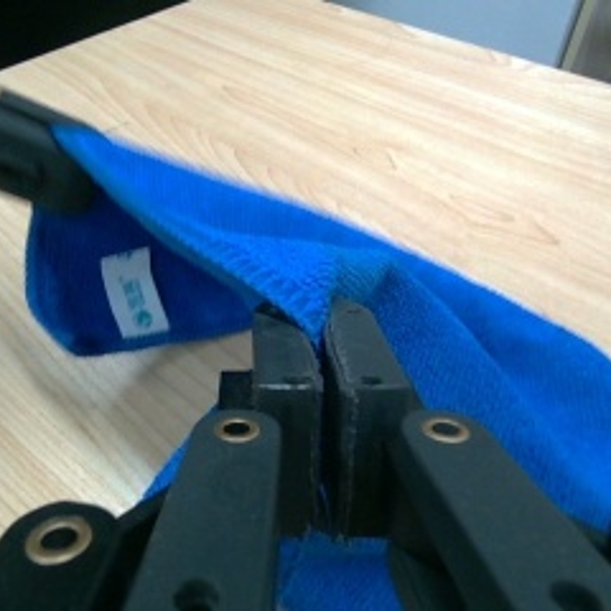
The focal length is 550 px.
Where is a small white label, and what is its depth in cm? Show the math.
Pixel: (133, 299)
Endpoints: (107, 301), (156, 288)
Apparent span = √((156 - 107)² + (301 - 288)²) = 51 px
Actual span ≈ 2.0 cm
Distance from the camera = focal length × actual span / apparent span = 550 × 2.0 / 51 = 21.6 cm
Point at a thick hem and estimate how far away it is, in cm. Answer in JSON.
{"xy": [319, 334], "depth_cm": 9.8}
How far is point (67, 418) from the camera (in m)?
0.22
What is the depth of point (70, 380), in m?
0.23
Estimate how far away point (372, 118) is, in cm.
36.9
